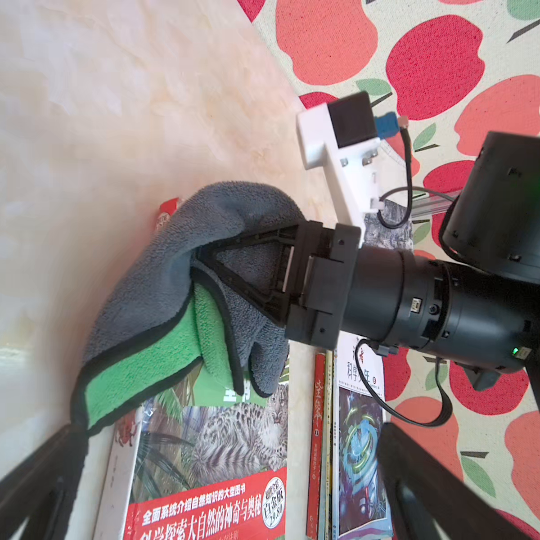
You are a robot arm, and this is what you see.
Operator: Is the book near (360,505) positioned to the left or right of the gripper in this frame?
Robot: Right, I think.
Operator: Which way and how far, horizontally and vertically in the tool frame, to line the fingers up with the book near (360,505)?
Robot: The gripper should go 174 millimeters right and 365 millimeters down.
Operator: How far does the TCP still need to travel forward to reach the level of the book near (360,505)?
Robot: That'd be 163 millimeters.
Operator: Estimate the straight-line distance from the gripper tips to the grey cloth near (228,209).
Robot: I'd put it at 125 millimeters.
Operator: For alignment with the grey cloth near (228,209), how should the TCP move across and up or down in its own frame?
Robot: Go 2 millimeters left and 32 millimeters up.
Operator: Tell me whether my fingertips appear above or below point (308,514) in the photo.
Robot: The fingertips appear above point (308,514) in the photo.
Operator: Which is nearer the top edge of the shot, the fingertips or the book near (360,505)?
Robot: The fingertips are nearer the top of the shot than the book near (360,505).
